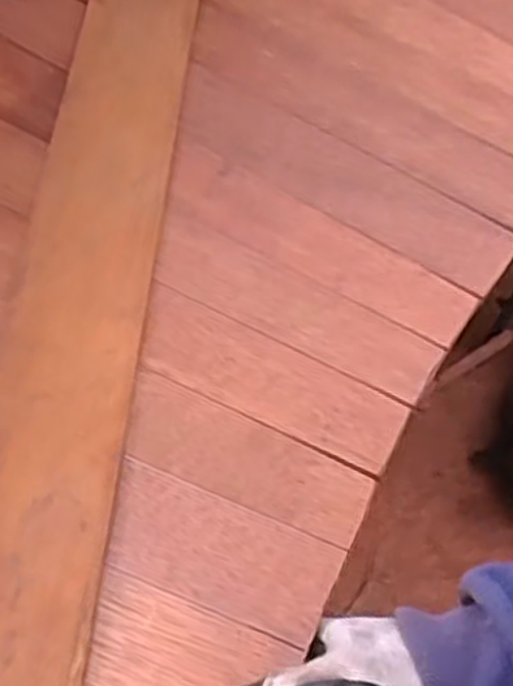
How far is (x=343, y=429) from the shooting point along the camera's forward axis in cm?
47.4

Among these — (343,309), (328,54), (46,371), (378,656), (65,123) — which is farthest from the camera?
(328,54)

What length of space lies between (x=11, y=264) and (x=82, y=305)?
5.5cm

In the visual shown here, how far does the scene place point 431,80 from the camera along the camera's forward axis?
24.65 inches

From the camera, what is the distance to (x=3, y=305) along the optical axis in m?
0.489

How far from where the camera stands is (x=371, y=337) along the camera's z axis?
508mm

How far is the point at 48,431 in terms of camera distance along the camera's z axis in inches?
17.45

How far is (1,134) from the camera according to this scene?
56.0 centimetres

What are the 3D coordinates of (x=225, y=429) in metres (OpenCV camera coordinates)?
(-0.017, 0.047, 0.467)

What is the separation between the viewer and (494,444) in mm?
1420

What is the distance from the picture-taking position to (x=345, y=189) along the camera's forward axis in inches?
22.25

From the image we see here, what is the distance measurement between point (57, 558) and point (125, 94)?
32.4 centimetres

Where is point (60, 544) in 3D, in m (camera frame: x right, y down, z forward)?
(-0.097, 0.100, 0.414)

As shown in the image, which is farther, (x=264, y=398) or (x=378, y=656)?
(x=264, y=398)

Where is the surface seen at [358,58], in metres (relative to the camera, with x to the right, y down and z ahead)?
(0.071, -0.202, 0.631)

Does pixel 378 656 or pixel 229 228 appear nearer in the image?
pixel 378 656

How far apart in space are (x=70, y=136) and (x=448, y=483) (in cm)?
98.0

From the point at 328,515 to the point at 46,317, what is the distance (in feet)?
0.633

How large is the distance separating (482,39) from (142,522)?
0.440 meters

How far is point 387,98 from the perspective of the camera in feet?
2.003

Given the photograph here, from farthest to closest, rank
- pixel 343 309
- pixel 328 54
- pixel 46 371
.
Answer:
pixel 328 54 → pixel 343 309 → pixel 46 371

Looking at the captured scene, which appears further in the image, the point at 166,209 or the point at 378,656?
the point at 166,209

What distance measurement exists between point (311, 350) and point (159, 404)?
3.72 inches
